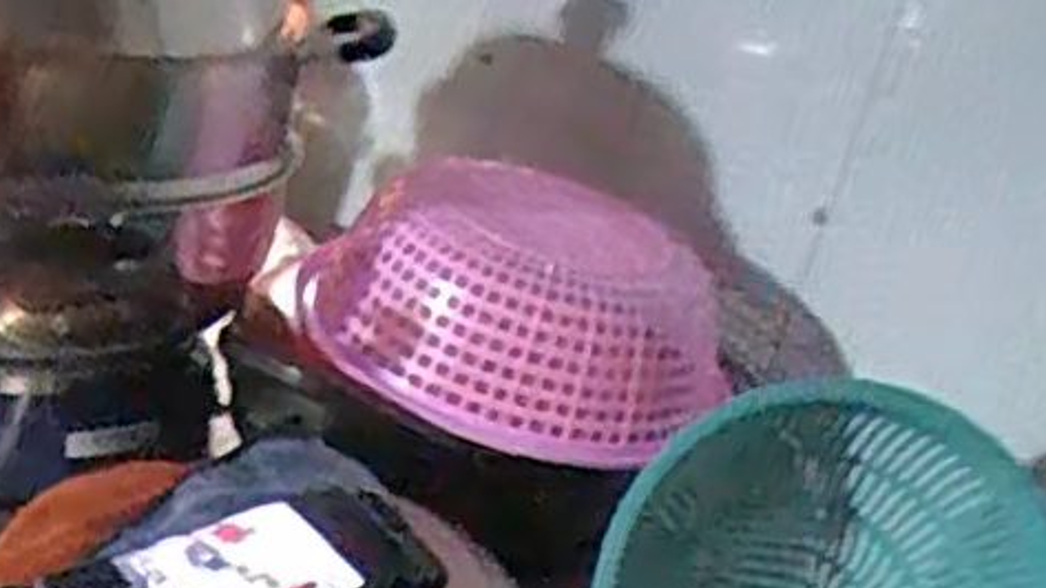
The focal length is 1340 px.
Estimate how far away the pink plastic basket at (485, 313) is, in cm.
90.9
